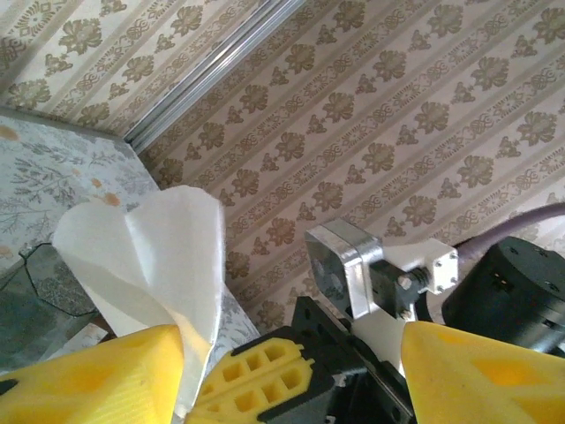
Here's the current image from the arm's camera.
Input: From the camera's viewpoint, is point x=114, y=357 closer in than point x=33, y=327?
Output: yes
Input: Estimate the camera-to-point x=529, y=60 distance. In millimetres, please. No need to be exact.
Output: 660 mm
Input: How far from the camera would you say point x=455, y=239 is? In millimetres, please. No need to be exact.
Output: 704 mm
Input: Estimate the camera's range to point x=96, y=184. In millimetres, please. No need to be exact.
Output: 602 mm
